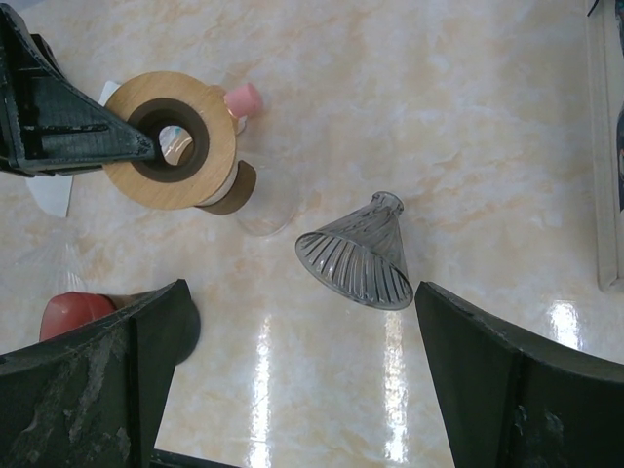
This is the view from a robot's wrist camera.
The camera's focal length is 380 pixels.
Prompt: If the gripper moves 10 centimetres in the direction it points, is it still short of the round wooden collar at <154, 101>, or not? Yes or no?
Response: Yes

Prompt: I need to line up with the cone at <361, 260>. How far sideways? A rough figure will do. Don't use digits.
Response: Right: five centimetres

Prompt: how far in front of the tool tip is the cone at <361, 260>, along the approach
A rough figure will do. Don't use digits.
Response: Fourteen centimetres

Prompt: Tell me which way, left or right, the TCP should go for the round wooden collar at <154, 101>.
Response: Left

